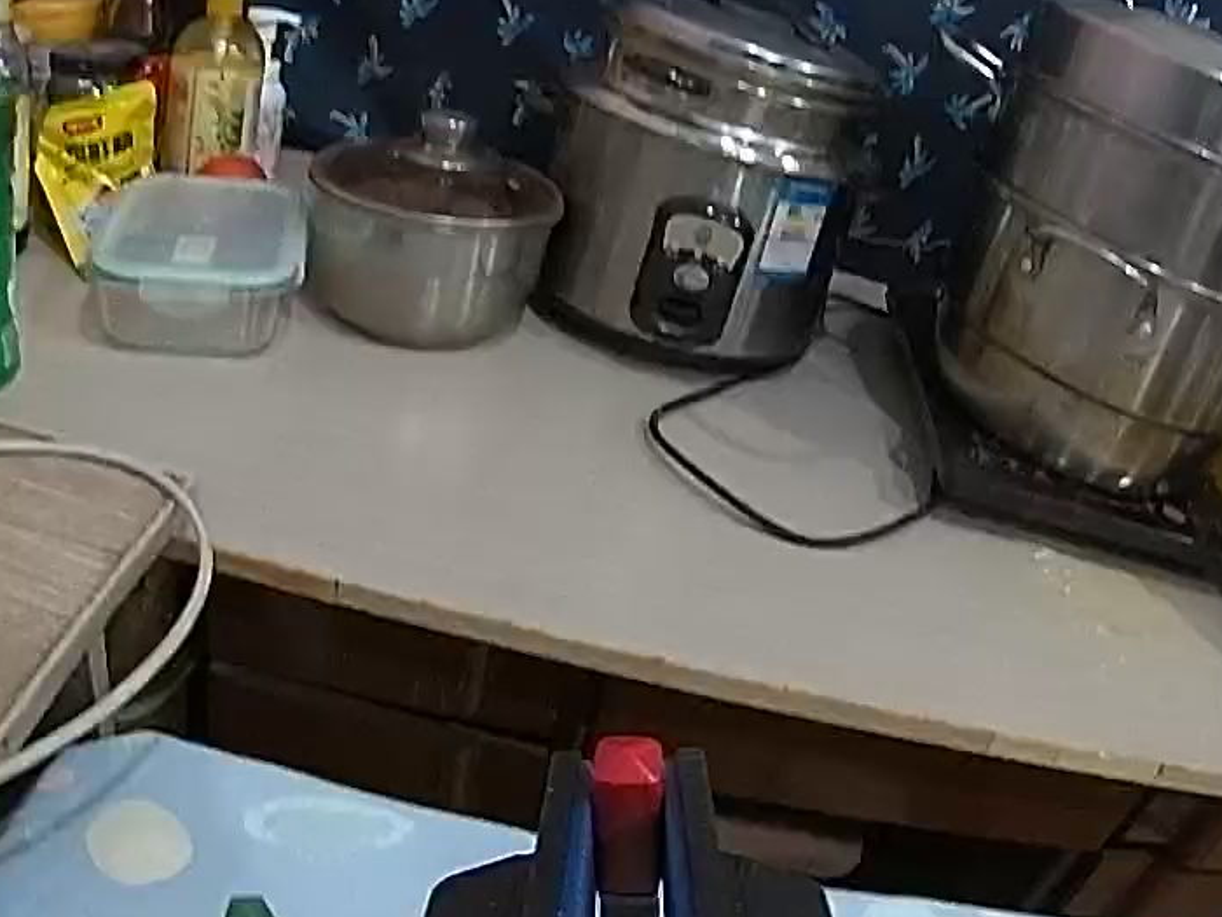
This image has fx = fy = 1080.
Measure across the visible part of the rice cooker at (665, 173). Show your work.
Physical size ≈ 22.3 cm
Edges: (557, 149), (850, 214)
Apparent size = √((850 - 557)² + (214 - 149)²) = 300 px
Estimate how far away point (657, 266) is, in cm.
75.3
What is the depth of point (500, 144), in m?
1.029
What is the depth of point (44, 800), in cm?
41.3
